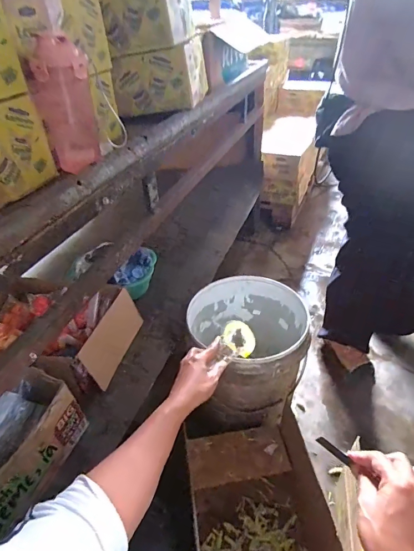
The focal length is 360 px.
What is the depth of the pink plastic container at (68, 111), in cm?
58.4
